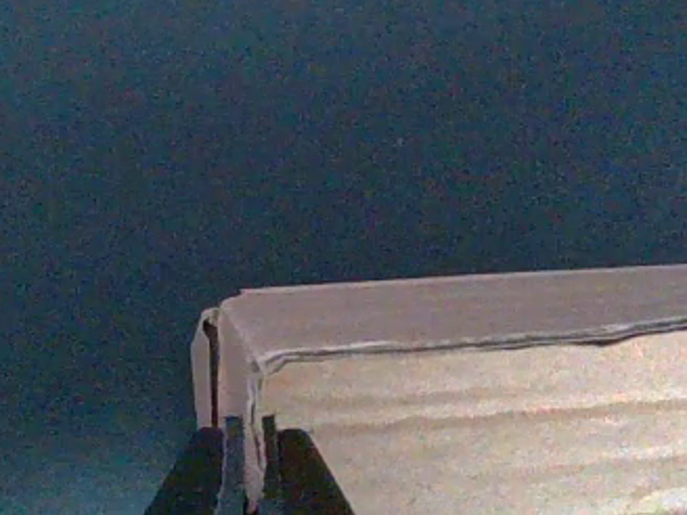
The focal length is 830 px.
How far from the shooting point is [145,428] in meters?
0.200

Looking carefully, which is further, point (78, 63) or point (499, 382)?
point (78, 63)

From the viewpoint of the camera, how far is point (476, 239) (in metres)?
0.224

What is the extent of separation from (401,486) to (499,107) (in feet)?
0.373

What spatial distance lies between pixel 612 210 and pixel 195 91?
11.8 cm

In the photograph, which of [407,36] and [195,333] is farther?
[407,36]

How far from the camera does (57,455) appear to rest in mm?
194

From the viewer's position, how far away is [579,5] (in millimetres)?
240

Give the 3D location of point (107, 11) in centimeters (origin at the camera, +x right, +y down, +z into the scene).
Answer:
(-6.3, -6.6, 21.1)

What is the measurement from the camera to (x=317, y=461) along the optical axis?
8.3 centimetres

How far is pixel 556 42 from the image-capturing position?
237 millimetres

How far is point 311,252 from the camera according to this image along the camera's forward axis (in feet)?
0.702

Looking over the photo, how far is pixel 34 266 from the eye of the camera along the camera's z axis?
0.199 metres

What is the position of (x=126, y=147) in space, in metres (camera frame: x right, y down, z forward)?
(-0.056, -0.028, 0.207)

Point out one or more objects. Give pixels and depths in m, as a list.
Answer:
- box [579, 474]: 0.171 m

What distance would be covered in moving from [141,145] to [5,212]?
0.038m

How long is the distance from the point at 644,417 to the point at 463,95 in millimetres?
98

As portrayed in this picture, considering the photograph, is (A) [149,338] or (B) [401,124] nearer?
(A) [149,338]
